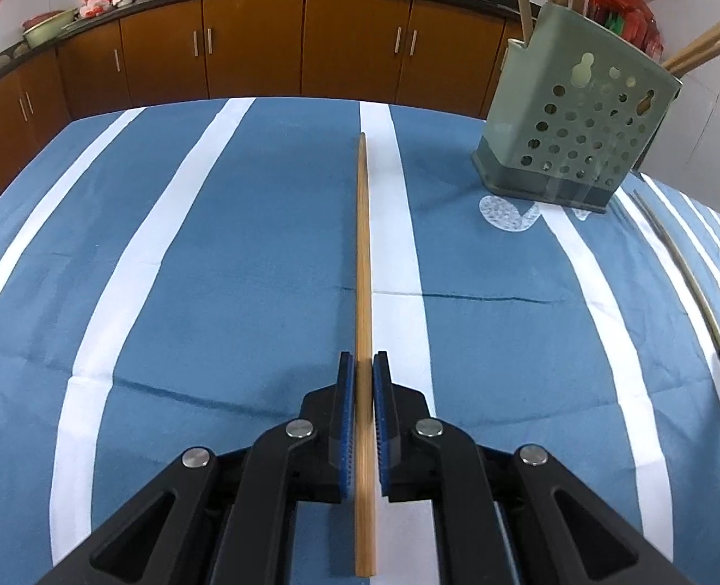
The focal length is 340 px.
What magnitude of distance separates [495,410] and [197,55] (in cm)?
141.0

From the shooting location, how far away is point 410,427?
0.08 m

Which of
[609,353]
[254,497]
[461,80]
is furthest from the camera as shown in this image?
[461,80]

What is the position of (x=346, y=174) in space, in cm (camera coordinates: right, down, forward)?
(-0.9, -7.7, 21.1)

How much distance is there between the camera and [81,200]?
175 millimetres

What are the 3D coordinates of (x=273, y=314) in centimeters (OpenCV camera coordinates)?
(-3.7, 1.0, 14.2)

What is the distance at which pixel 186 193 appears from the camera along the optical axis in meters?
0.19

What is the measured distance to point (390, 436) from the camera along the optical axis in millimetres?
77

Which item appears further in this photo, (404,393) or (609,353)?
(609,353)

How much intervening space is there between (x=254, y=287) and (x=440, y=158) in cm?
17.4

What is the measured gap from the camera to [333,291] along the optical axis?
0.504 ft

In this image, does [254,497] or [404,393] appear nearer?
[254,497]

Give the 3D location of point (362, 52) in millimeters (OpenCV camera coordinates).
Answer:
(9, -885, 1011)

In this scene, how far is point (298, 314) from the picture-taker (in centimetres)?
14.4

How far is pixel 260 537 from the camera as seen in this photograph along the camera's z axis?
0.04 metres

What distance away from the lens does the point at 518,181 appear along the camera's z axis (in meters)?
0.21

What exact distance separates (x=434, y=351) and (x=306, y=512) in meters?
0.08

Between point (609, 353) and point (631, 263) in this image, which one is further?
point (631, 263)

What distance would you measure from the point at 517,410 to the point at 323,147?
0.21m

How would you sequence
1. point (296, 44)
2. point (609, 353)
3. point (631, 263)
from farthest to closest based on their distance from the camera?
point (296, 44), point (631, 263), point (609, 353)

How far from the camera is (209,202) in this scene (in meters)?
0.18

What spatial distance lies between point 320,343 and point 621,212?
300mm

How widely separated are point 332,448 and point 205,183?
18.6 centimetres
